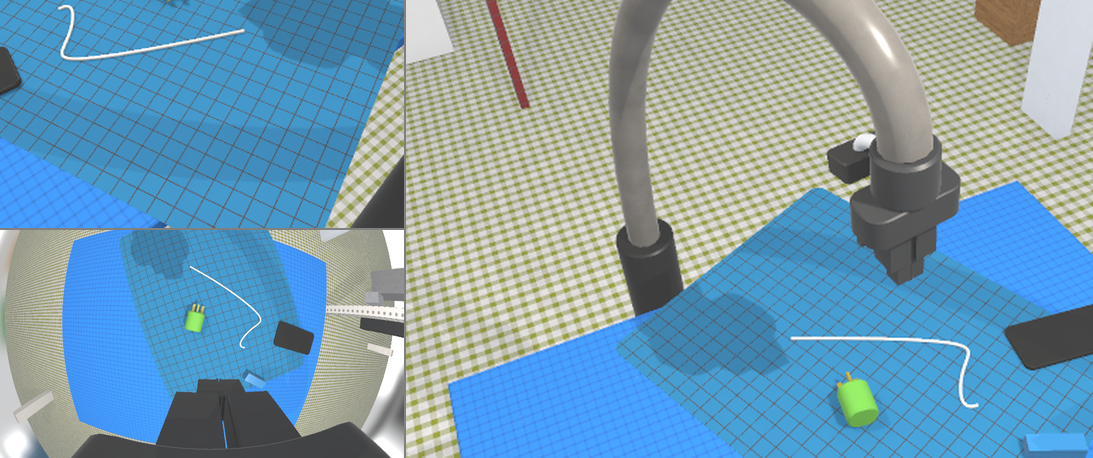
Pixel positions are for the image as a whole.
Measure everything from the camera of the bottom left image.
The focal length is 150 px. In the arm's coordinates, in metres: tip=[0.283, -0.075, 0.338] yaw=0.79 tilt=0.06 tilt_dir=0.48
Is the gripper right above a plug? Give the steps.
Plug: pixel (195, 319)
Going straight down, the gripper lands at: (204, 337)
Gap right in the picture ~ -0.022 m
Gap up in the picture ~ 0.047 m
Picture right, in the arm's axes = (cos(yaw), sin(yaw)) = (cos(0.79), sin(0.79)) = (0.704, 0.710)
Picture up, in the arm's axes = (-sin(yaw), cos(yaw)) = (-0.710, 0.704)
Move = gap right * picture right + gap up * picture up = -0.022 * (0.704, 0.710) + 0.047 * (-0.710, 0.704) = (-0.049, 0.017) m
New position = tip + move = (0.283, -0.075) + (-0.049, 0.017) = (0.234, -0.058) m
Length of the move = sqrt((-0.049)**2 + 0.017**2) = 0.052 m
Lined up (within 0.02 m)? 0.052 >= 0.02, so no
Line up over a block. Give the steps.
Block: pixel (253, 380)
Going straight down, the gripper lands at: (204, 337)
Gap right in the picture ~ 0.140 m
Gap up in the picture ~ -0.117 m
Picture right, in the arm's axes = (cos(yaw), sin(yaw)) = (cos(0.79), sin(0.79)) = (0.704, 0.710)
Picture up, in the arm's axes = (-sin(yaw), cos(yaw)) = (-0.710, 0.704)
Move = gap right * picture right + gap up * picture up = 0.140 * (0.704, 0.710) + (-0.117) * (-0.710, 0.704) = (0.182, 0.017) m
New position = tip + move = (0.283, -0.075) + (0.182, 0.017) = (0.465, -0.058) m
Length of the move = sqrt(0.182**2 + 0.017**2) = 0.183 m
Already lined up (within 0.02 m)? 0.183 >= 0.02, so no
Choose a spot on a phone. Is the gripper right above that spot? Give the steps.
Phone: pixel (293, 338)
Going straight down, the gripper lands at: (204, 337)
Gap right in the picture ~ 0.268 m
Gap up in the picture ~ -0.001 m
Picture right, in the arm's axes = (cos(yaw), sin(yaw)) = (cos(0.79), sin(0.79)) = (0.704, 0.710)
Picture up, in the arm's axes = (-sin(yaw), cos(yaw)) = (-0.710, 0.704)
Move = gap right * picture right + gap up * picture up = 0.268 * (0.704, 0.710) + (-0.001) * (-0.710, 0.704) = (0.189, 0.190) m
New position = tip + move = (0.283, -0.075) + (0.189, 0.190) = (0.472, 0.115) m
Length of the move = sqrt(0.189**2 + 0.190**2) = 0.268 m
Lined up (within 0.02 m)? 0.268 >= 0.02, so no
